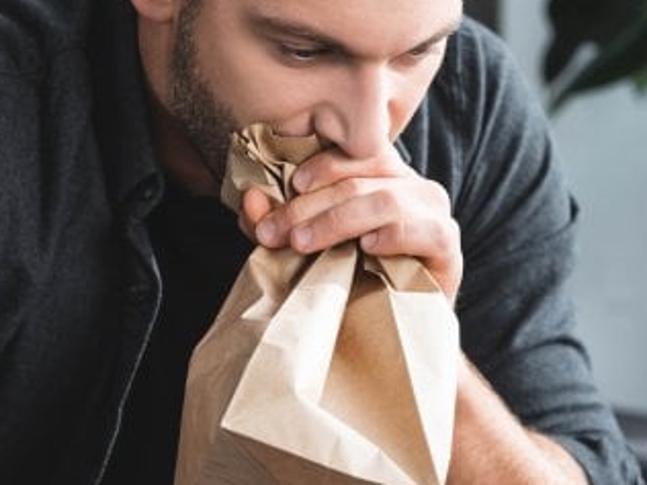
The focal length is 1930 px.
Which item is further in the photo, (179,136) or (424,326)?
(179,136)

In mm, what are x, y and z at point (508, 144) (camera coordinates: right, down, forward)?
(128, -68, 1343)

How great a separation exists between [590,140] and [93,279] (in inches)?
54.0

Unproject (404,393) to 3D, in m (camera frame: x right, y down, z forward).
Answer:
(0.04, 0.08, 0.98)

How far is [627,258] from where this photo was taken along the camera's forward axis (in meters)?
2.50

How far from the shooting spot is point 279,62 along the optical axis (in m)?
1.10

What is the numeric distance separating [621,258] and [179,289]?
4.42 ft

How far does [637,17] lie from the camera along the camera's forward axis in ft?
6.98

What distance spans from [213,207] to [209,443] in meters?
0.29

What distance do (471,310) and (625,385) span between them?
1.25 metres

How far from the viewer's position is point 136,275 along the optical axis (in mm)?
1161

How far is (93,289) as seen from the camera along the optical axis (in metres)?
1.16

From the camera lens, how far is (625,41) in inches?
82.5

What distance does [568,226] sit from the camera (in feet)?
4.53

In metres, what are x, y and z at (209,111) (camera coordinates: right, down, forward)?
(-0.07, -0.08, 1.14)

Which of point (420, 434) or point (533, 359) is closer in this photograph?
point (420, 434)

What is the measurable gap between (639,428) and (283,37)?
0.83m

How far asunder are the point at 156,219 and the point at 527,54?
3.84 feet

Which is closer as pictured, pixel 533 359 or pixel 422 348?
pixel 422 348

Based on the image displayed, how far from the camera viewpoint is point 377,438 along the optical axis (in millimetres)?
967

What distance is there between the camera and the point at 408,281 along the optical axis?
1.06 metres
